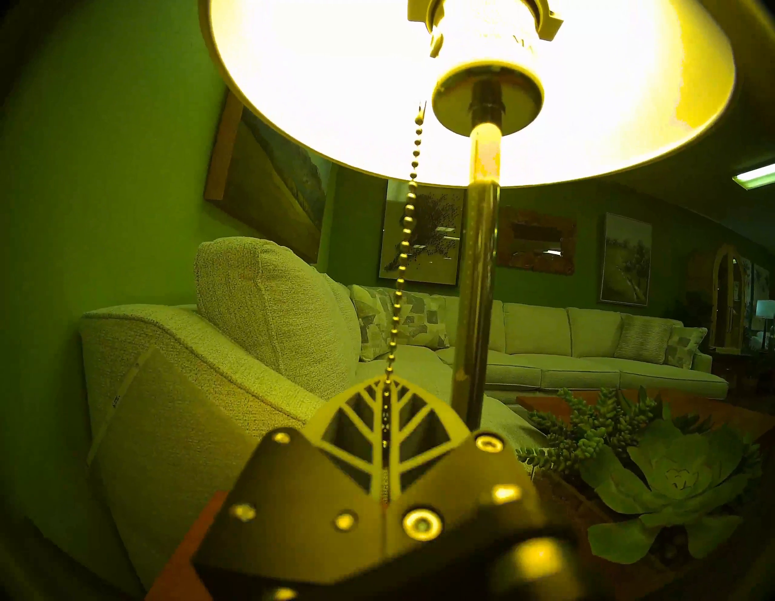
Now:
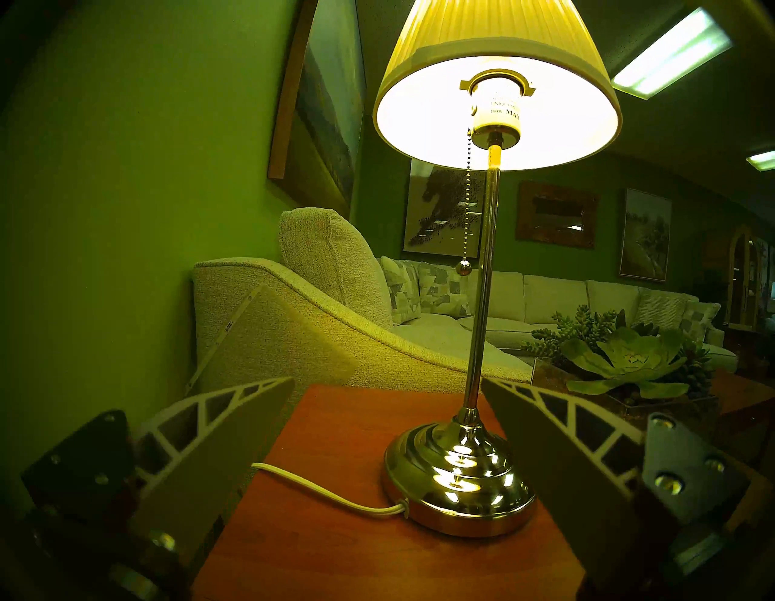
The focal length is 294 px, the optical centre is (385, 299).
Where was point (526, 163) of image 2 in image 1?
[533, 174]
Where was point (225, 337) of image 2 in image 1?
[113, 415]
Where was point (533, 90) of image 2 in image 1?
[557, 25]
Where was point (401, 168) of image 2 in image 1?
[377, 192]
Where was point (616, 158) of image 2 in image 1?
[595, 184]
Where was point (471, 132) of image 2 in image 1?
[433, 92]
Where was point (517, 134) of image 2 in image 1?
[537, 92]
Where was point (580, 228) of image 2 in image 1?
[559, 253]
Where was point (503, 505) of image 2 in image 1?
out of view
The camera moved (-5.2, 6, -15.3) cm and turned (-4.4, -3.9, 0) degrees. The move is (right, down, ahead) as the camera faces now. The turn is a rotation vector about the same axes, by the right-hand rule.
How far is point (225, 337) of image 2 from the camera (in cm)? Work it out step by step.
Match in image 1: (113, 415)
Lens distortion: too large to triangulate
Depth by eye ≈ 51.2 cm
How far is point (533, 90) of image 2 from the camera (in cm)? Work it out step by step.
Match in image 1: (557, 25)
Lens distortion: too large to triangulate
Depth by eye ≈ 24.4 cm
